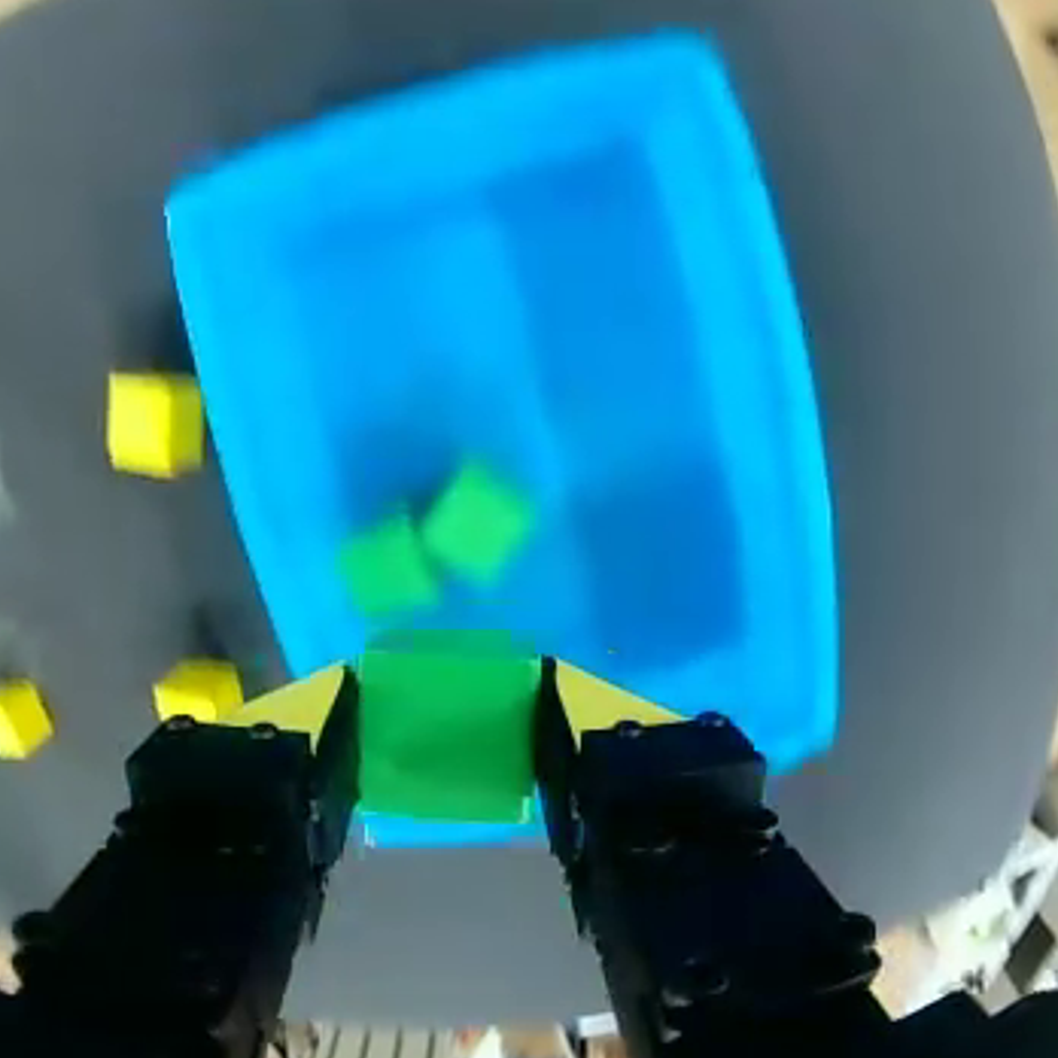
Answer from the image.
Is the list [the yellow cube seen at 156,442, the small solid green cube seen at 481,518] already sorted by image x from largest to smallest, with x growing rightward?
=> no
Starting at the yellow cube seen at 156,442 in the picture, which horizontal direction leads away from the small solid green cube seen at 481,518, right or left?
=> left
